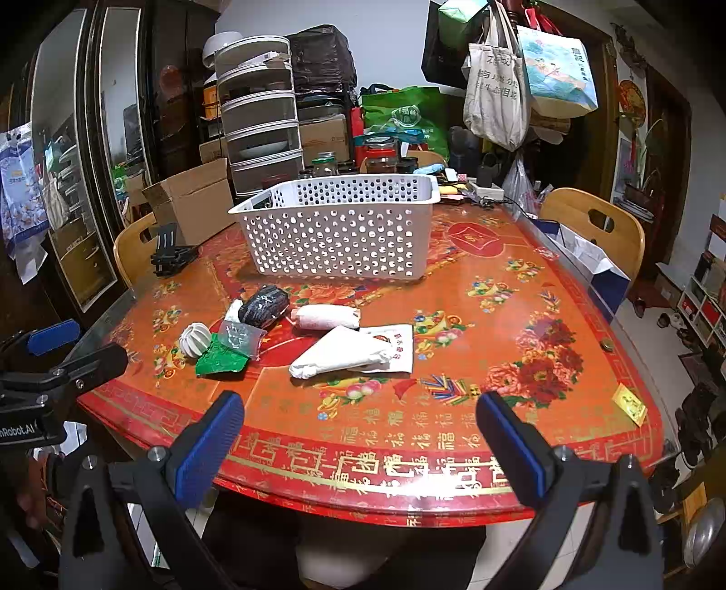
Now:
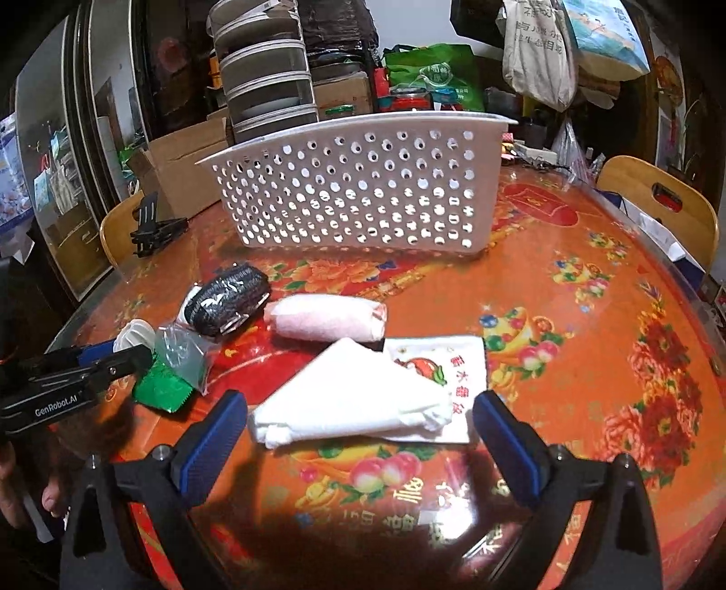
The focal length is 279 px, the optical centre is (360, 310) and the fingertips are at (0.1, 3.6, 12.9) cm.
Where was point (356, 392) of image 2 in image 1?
[348, 347]
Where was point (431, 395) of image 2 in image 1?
[382, 346]
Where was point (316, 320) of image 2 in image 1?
[323, 317]
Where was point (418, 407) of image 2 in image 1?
[377, 351]
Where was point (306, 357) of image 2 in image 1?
[317, 338]
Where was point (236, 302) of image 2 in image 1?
[271, 309]
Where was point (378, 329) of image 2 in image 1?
[356, 322]
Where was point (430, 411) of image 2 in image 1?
[382, 352]
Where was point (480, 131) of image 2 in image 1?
[416, 209]
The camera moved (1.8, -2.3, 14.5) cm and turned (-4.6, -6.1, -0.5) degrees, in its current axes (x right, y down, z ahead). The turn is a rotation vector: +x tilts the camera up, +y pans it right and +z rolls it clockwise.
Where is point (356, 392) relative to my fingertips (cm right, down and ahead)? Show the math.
In image 1: (348, 347)
Lens distortion: small
Without the rotation = (348, 347) rotated by (4.6, 6.1, 0.5) degrees = (378, 324)
Disparity in y = 324 − 392 = -68 px
Pixels from centre = 324 − 310 = 14 px
Depth = (focal length × move down − pixels from centre × move ahead) ÷ disparity = (279 × (-2.3) − 14 × 14.5) ÷ (-68) = (-641.7 − 203) ÷ (-68) = -844.7 ÷ (-68) = 12.4 cm
Right of the camera ≈ -0.2 cm
Down from the camera ≈ 3.8 cm
Offset = (right, down, depth) − fingertips = (-0.2, 3.8, 12.4) − (0.1, 3.6, 12.9) = (-0.3, 0.2, -0.5) cm
Between the fingers? yes
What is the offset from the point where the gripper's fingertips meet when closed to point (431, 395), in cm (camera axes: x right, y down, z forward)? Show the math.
In image 1: (382, 346)
Lens distortion: small
Without the rotation = (382, 346) rotated by (4.6, 6.1, 0.5) degrees = (412, 324)
Disparity in y = 324 − 395 = -71 px
Pixels from centre = 324 − 310 = 14 px
Depth = (focal length × move down − pixels from centre × move ahead) ÷ disparity = (279 × (-2.3) − 14 × 14.5) ÷ (-71) = (-641.7 − 203) ÷ (-71) = -844.7 ÷ (-71) = 11.9 cm
Right of the camera ≈ 3.2 cm
Down from the camera ≈ 3.9 cm
Offset = (right, down, depth) − fingertips = (3.2, 3.9, 11.9) − (0.1, 3.6, 12.9) = (3.1, 0.3, -1.0) cm
Between the fingers? maybe
